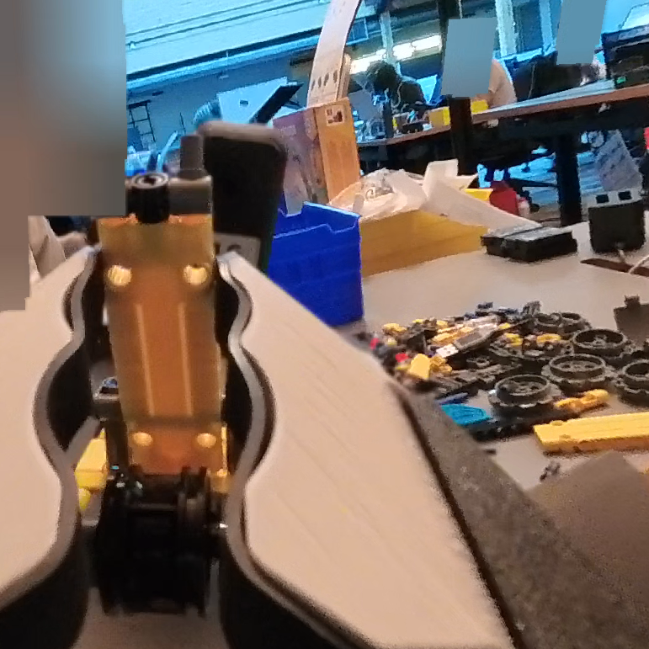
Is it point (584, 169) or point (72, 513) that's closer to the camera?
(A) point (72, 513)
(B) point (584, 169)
A
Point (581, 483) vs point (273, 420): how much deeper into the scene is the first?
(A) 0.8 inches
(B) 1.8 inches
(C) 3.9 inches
B
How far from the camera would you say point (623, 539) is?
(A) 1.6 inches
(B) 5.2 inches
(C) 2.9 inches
B
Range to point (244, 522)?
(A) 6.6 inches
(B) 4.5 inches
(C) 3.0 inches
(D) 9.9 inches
C
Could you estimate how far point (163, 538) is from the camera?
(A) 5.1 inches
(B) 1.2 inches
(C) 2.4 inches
A
